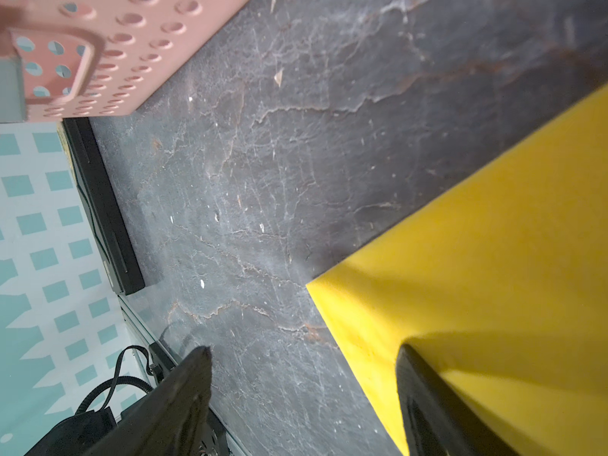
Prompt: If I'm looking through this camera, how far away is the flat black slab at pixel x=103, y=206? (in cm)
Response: 33.3

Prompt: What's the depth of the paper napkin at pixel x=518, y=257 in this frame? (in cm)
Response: 6.4

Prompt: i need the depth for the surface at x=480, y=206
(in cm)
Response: 6.7

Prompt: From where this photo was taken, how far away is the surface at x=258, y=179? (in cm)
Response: 12.8

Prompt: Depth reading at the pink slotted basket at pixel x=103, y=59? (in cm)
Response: 11.3

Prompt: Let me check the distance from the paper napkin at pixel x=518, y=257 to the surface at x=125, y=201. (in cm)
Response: 36.7

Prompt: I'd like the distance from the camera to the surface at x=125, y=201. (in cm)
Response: 30.9

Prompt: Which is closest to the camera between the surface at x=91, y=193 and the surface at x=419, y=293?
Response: surface at x=419, y=293

